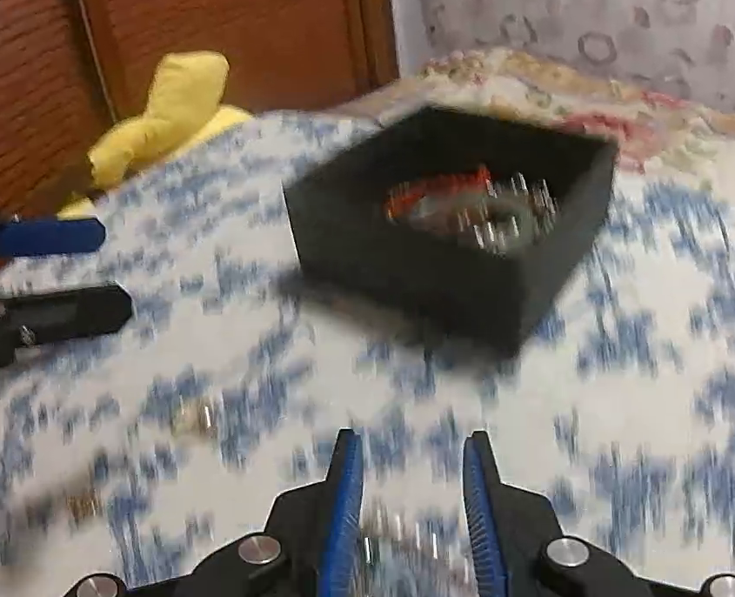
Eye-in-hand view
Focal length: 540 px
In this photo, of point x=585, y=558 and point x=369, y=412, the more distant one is point x=369, y=412.
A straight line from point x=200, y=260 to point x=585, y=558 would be 12 in long.
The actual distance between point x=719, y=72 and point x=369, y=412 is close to 80 in.
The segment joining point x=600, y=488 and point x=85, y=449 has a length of 9 in.
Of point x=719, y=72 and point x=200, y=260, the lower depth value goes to point x=200, y=260.
